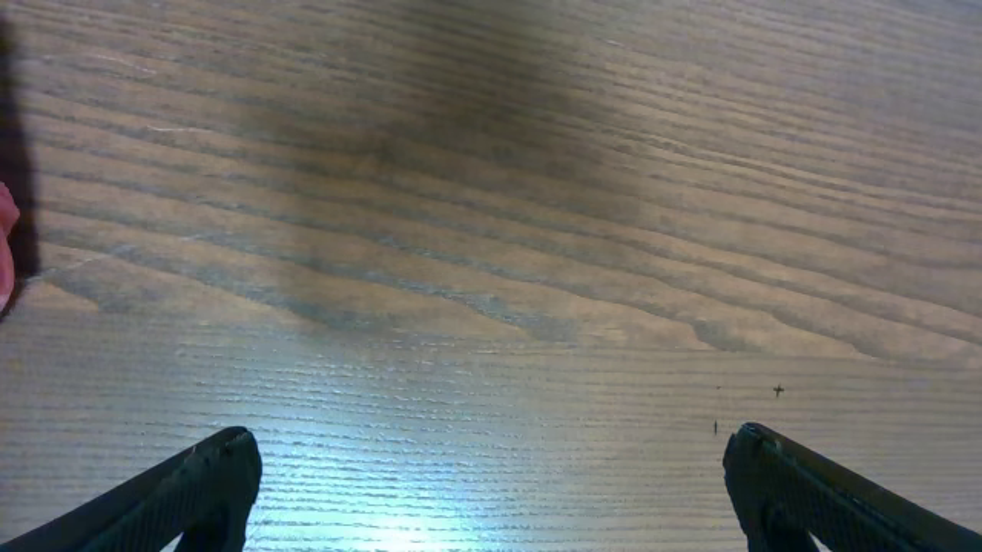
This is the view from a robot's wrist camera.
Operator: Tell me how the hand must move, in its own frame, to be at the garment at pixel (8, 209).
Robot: 0.160m left, then 0.020m up, then 0.085m forward.
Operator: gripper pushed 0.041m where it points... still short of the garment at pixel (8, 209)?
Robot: Yes.
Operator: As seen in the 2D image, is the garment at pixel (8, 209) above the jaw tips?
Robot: Yes.
